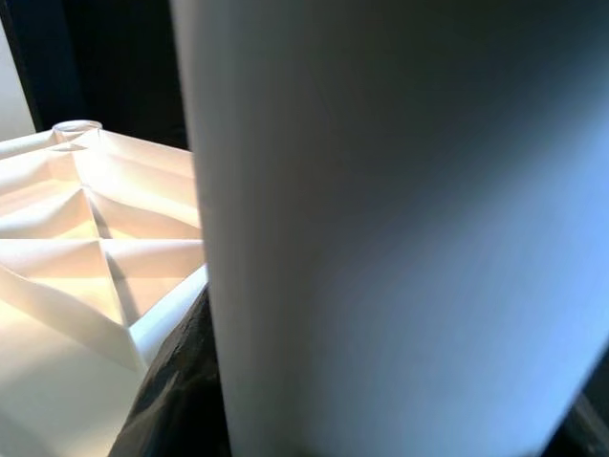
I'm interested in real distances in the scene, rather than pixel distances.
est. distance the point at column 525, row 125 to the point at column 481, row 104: 6 millimetres
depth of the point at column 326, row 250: 51 millimetres
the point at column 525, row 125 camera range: 45 millimetres
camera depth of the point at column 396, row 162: 46 millimetres
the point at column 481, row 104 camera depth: 44 millimetres
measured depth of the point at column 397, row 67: 43 millimetres
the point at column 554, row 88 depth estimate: 44 millimetres
